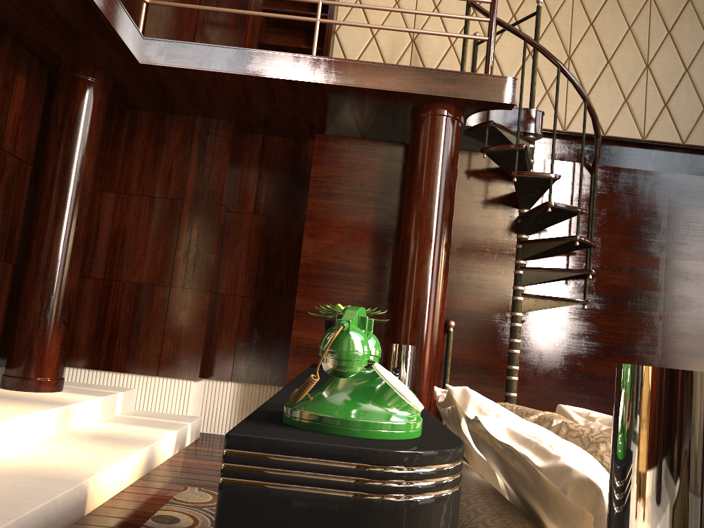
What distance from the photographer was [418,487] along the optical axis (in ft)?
1.82

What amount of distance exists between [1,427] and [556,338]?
305 centimetres

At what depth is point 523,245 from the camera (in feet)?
12.7

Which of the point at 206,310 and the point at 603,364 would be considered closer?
the point at 603,364

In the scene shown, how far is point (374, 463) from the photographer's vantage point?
54cm

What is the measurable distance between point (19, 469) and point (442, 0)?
165 inches

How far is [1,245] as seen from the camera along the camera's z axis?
3472 millimetres

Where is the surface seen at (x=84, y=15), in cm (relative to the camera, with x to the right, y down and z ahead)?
(-133, -123, 303)

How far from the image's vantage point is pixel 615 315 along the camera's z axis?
387cm

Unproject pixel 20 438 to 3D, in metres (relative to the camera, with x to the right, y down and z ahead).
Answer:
(-1.44, 0.76, 2.65)

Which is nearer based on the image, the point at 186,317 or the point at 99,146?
the point at 99,146

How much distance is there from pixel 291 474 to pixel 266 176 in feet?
13.5

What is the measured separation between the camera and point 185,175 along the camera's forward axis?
427 centimetres

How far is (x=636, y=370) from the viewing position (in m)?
0.44

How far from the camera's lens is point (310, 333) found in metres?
3.83

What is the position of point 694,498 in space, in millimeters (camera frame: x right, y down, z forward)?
(225, 154, 400)

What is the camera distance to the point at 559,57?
15.3ft

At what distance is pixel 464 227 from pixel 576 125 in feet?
4.71

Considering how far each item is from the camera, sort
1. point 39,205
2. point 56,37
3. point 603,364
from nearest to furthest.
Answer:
point 56,37
point 39,205
point 603,364

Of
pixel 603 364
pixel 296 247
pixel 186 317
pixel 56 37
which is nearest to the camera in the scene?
pixel 56 37

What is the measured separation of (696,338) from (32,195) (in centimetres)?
424

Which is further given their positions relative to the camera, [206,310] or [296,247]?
[296,247]

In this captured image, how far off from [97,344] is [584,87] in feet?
13.1
